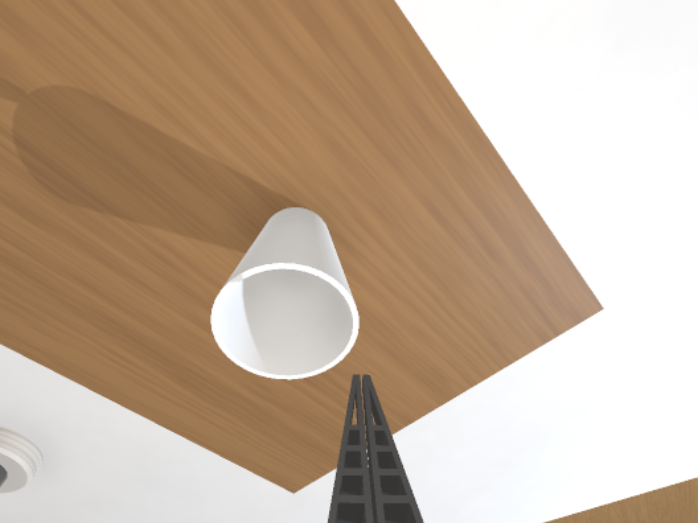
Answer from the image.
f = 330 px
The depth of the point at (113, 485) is 386 mm.
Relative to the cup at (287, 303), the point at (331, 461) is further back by 173 mm.
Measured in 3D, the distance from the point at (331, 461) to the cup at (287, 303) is 272 mm.
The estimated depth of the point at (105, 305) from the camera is 266 mm.
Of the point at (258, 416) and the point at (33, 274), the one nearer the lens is the point at (33, 274).
